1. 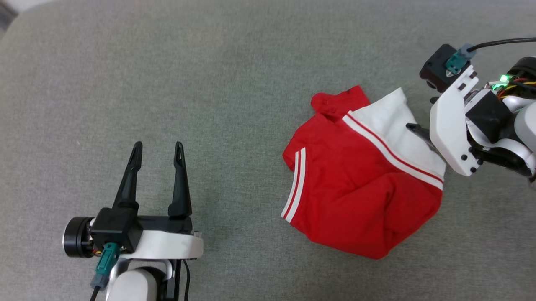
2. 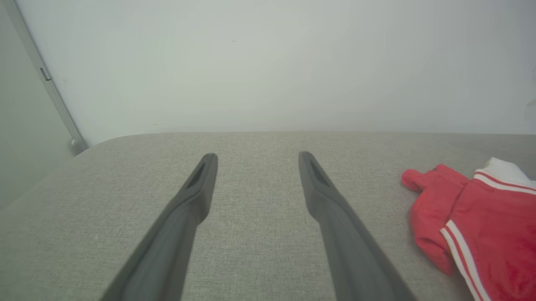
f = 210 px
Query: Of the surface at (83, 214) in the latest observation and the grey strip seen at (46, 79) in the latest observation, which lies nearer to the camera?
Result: The surface at (83, 214) in the latest observation
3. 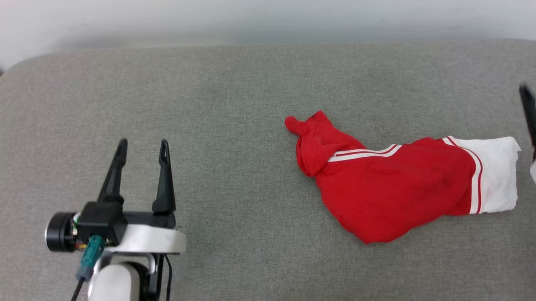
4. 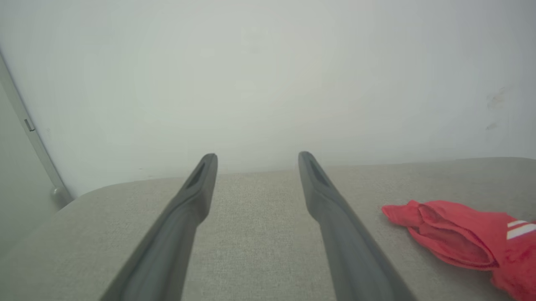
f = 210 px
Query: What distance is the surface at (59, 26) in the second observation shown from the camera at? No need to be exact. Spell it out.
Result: Fifty centimetres
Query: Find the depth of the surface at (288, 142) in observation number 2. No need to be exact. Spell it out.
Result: Thirty-eight centimetres
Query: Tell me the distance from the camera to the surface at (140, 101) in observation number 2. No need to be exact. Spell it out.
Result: Sixty centimetres
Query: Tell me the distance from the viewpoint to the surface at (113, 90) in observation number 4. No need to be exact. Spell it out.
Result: Fifty-five centimetres
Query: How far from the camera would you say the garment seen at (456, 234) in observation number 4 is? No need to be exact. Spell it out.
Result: Twenty-one centimetres
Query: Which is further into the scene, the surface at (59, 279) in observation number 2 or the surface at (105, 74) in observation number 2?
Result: The surface at (105, 74) in observation number 2
